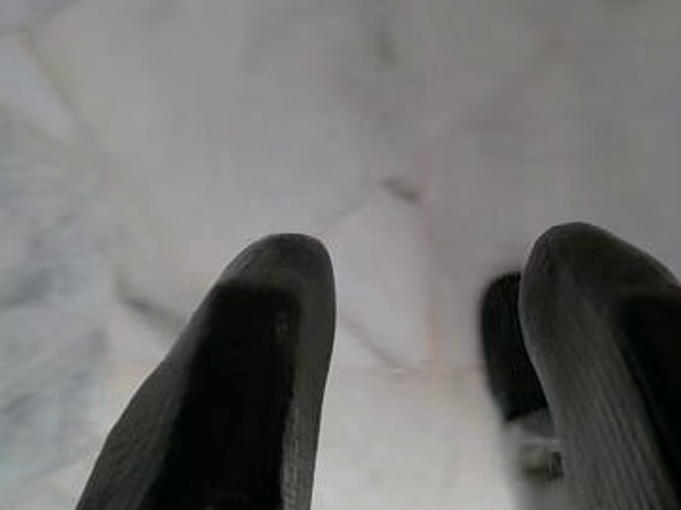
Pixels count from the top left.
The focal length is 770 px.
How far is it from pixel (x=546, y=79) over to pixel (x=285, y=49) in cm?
Roughly 23.4 cm in a straight line.
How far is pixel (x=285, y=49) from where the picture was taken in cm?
About 68.8 cm from the camera.
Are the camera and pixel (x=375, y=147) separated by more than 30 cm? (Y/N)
Y
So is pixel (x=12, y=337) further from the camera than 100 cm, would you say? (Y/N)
N
